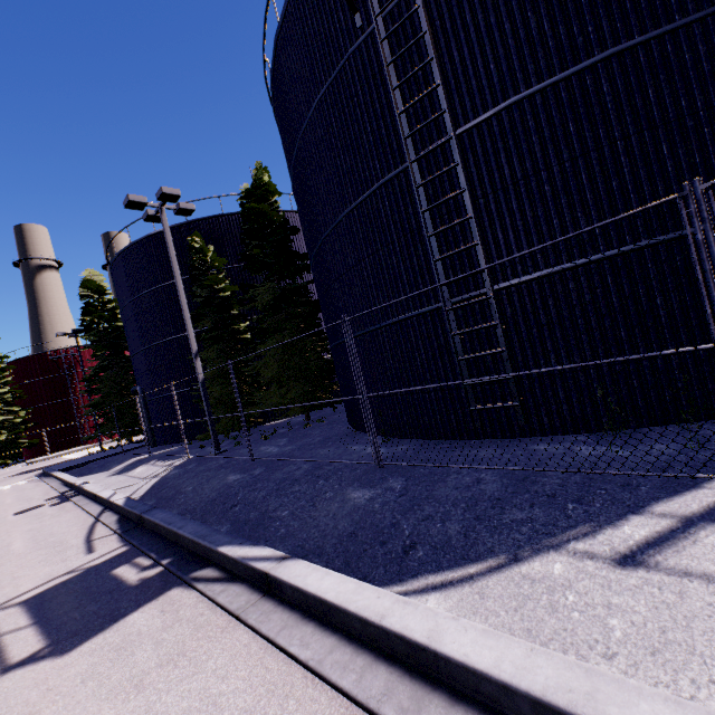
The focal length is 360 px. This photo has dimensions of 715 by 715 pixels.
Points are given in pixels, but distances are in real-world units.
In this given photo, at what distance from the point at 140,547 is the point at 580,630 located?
653 cm

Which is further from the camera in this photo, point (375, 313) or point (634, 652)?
point (375, 313)

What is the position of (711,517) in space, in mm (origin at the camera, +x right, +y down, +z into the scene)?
(3363, 1525, 3400)

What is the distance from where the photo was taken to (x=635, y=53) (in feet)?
18.5

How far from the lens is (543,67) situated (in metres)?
6.12

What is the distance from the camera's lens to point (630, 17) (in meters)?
5.63

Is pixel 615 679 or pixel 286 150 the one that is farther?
pixel 286 150

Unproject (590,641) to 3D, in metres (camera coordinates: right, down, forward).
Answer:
(1.77, 2.17, 2.72)

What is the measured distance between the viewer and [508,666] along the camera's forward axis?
2.16m

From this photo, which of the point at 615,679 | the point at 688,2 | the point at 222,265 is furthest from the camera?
the point at 222,265

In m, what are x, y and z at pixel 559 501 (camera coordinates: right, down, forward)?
(2.45, 1.75, 4.35)

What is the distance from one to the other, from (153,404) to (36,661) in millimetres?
20515

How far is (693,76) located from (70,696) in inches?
426

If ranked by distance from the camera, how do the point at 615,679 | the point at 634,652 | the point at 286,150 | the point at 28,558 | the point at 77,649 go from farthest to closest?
the point at 286,150 > the point at 28,558 > the point at 77,649 > the point at 634,652 > the point at 615,679

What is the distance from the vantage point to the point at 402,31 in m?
7.31

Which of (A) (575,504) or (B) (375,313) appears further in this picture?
(B) (375,313)

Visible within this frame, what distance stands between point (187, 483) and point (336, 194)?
923 cm

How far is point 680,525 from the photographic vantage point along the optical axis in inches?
135

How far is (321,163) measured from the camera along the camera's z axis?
9.94m

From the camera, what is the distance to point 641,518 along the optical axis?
3662 mm

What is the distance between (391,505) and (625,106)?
729 centimetres

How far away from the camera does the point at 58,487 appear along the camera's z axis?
15227 mm

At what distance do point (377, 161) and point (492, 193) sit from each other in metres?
2.91
